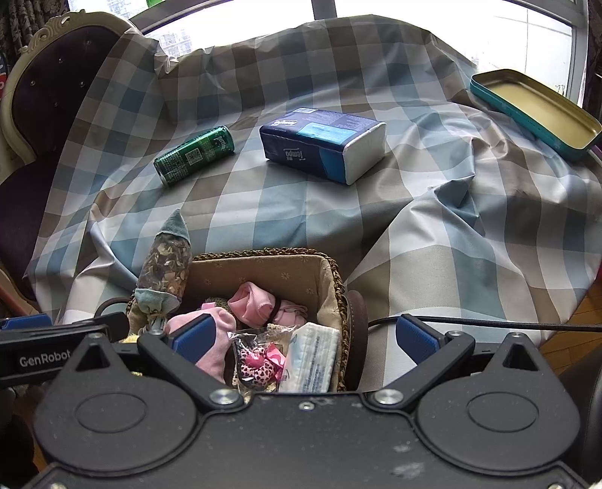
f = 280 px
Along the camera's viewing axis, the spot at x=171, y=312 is 276 millimeters out.
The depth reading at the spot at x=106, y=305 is 250 millimeters.
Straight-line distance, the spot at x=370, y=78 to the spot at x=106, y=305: 706 millimeters.
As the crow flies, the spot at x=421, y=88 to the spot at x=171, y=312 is 689 millimeters.
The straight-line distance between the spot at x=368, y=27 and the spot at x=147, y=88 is 617 millimeters.
